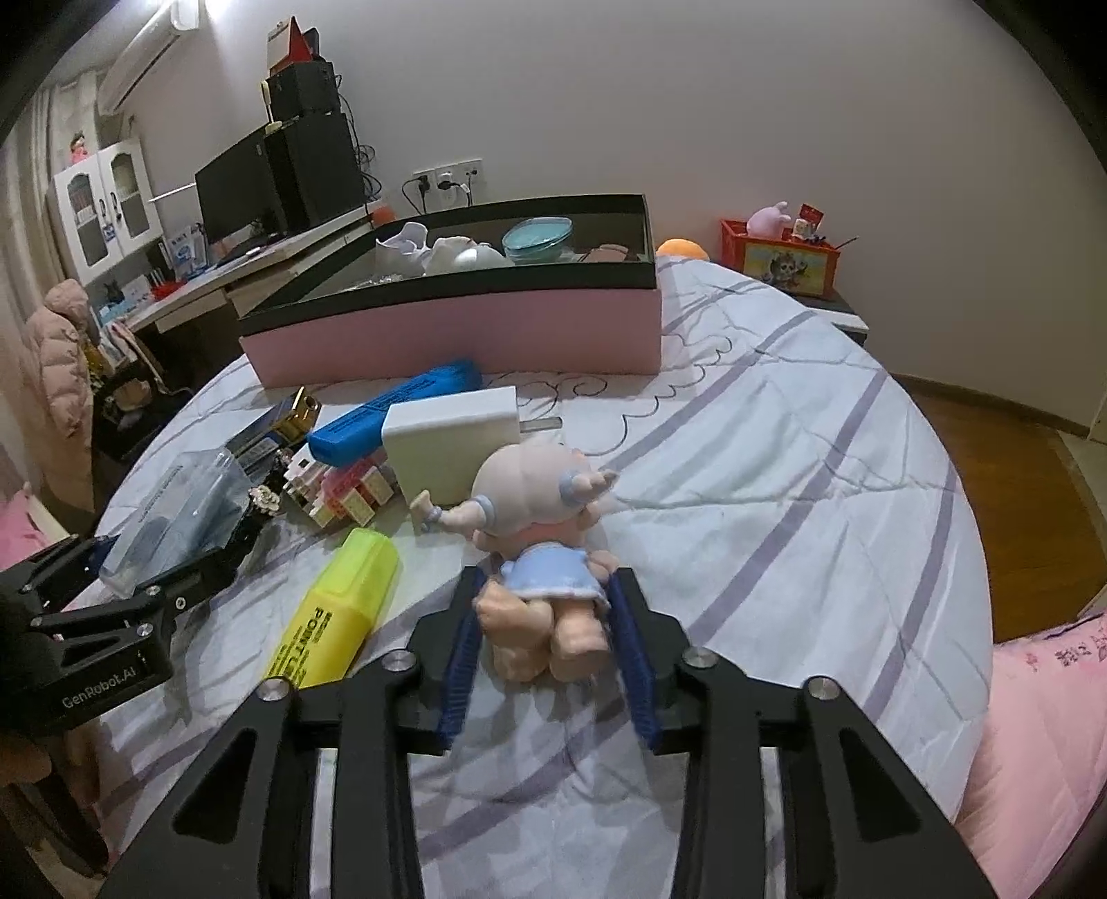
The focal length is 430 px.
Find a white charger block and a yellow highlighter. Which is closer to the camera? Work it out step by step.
White charger block: pixel (450, 443), depth ≈ 14.0 cm
Yellow highlighter: pixel (333, 609), depth ≈ 11.6 cm
Comparison: 11.6 < 14.0
Closer: yellow highlighter
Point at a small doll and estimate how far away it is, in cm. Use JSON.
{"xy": [540, 547], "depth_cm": 11.7}
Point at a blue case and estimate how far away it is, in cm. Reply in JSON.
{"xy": [358, 433], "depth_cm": 14.5}
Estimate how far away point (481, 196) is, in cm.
113.1
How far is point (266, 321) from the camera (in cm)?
22.2
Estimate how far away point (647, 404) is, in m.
0.185
